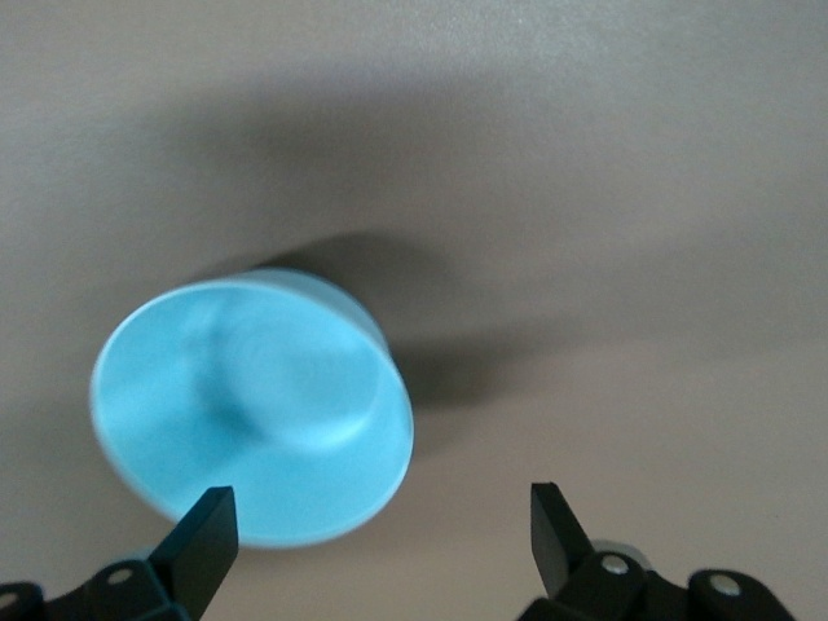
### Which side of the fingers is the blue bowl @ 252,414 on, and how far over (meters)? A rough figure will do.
Maybe 0.07 meters to the left.

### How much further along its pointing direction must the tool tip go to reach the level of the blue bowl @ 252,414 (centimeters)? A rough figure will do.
Estimated 8 centimeters.

